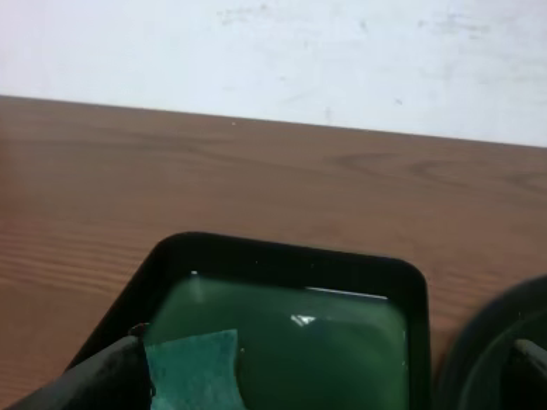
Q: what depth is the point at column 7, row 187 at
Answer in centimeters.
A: 47.2
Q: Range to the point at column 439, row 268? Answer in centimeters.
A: 36.2
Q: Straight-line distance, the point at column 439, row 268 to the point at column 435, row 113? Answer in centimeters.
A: 27.0
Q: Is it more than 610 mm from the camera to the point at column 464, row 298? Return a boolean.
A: False
